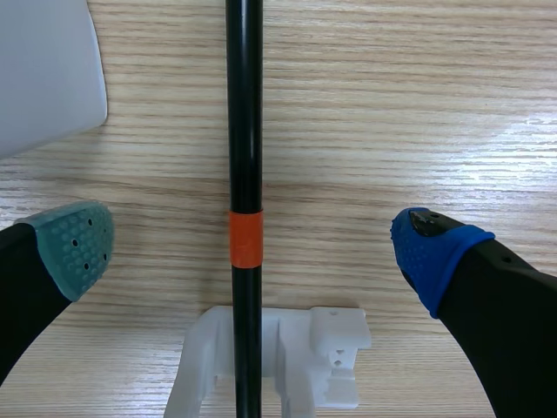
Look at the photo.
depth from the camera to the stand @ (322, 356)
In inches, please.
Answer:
5.9 inches
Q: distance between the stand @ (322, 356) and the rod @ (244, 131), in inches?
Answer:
4.1 inches
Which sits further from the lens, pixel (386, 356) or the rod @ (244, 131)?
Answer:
pixel (386, 356)
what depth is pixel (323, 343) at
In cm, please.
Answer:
14.9 centimetres
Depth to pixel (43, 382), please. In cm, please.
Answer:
18.5 centimetres
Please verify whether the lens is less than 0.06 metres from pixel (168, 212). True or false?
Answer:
false
